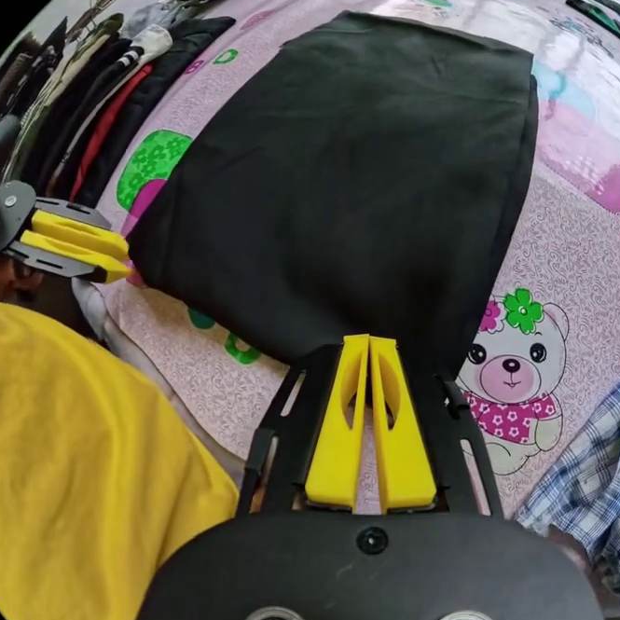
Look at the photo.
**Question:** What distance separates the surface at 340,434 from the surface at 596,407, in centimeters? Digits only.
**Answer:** 20.1

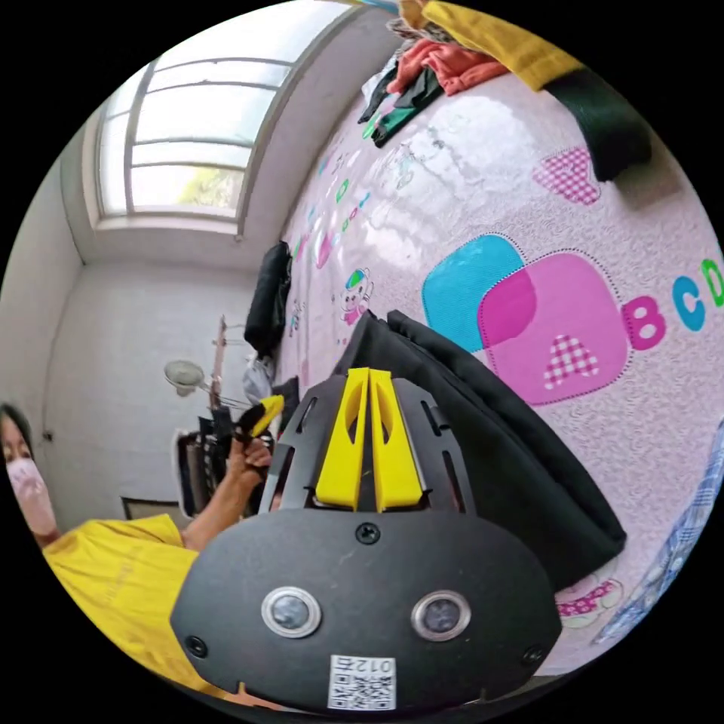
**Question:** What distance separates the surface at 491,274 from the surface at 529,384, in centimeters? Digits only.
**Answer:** 10.4

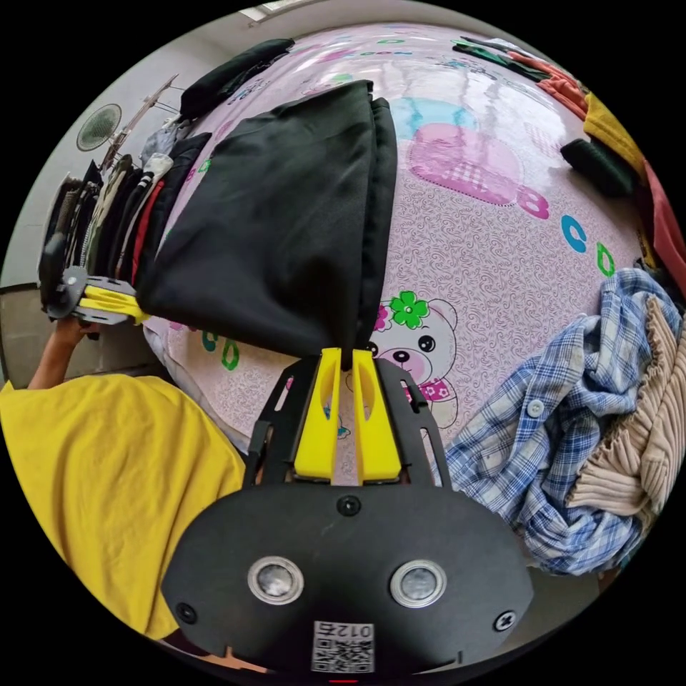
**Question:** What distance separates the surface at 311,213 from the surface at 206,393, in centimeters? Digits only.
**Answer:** 25.7

